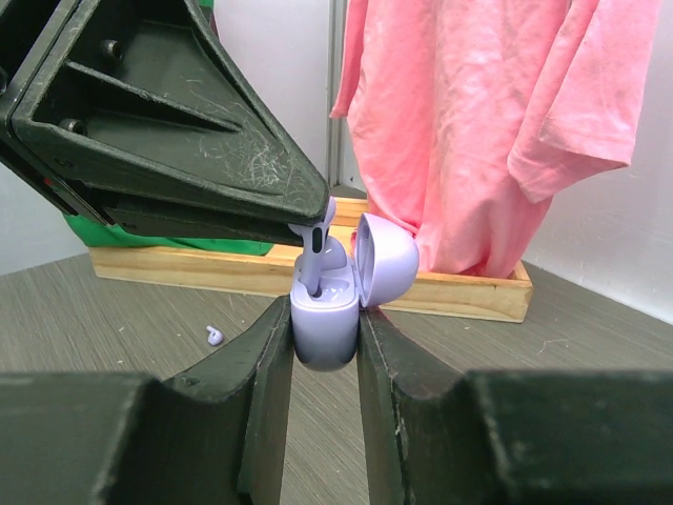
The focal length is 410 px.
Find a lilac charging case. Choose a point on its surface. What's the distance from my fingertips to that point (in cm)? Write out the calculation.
Where the fingertips would meet: at (324, 306), depth: about 14.9 cm
Lilac charging case: at (382, 270), depth: about 11.3 cm
Forward = object depth - fingertip depth = 11.3 - 14.9 = -3.6 cm
Right of the fingertips: about 1.6 cm
Down from the fingertips: about -1.4 cm
Straight-line distance = sqrt(forward^2 + right^2 + down^2) = sqrt((-3.6)^2 + 1.6^2 + (-1.4)^2) = 4.2 cm
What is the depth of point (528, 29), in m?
0.373
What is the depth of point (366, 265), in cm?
12.4
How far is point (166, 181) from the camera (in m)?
0.110
